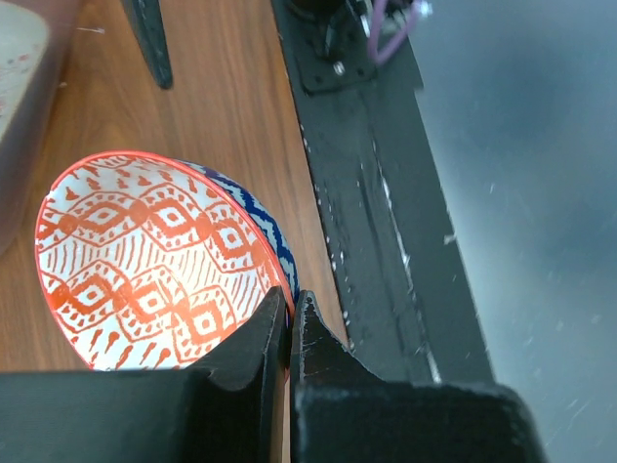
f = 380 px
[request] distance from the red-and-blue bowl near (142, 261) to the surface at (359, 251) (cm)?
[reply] Approximately 18.9 centimetres.
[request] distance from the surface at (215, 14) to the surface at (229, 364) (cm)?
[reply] Approximately 39.3 centimetres.
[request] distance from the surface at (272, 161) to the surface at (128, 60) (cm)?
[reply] Approximately 17.2 centimetres.
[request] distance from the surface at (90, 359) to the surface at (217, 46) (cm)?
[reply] Approximately 30.8 centimetres.
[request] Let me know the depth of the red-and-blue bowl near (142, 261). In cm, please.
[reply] It's 18.7 centimetres away.
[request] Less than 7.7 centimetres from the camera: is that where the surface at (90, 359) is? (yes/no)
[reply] no
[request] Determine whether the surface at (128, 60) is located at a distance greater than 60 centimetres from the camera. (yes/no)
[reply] no
